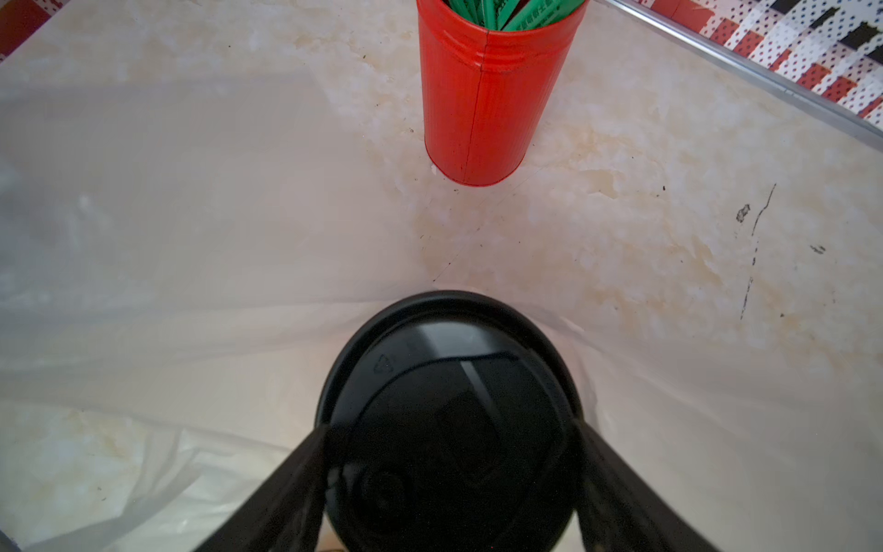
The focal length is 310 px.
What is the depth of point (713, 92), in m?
0.349
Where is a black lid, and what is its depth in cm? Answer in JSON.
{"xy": [449, 403], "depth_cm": 9.8}
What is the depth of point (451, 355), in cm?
10.0
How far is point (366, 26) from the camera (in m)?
0.350
